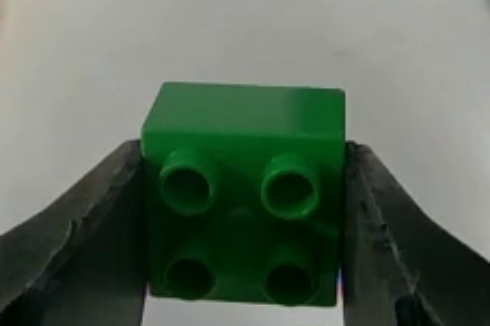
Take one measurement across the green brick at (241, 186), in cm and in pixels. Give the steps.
True size: about 3.7 cm
Edges: (237, 301), (246, 87)
Size in the image = sqrt((246 - 237)^2 + (301 - 87)^2) = 214 px
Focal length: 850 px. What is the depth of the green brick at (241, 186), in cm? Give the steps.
Distance from the camera = focal length * true size / size in the image = 850 * 3.7 / 214 = 14.7 cm
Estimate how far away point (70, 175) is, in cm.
46.8
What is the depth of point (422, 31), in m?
0.333
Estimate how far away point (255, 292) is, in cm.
14.8
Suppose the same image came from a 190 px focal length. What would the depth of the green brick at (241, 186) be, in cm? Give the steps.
Distance from the camera = focal length * true size / size in the image = 190 * 3.7 / 214 = 3.3 cm
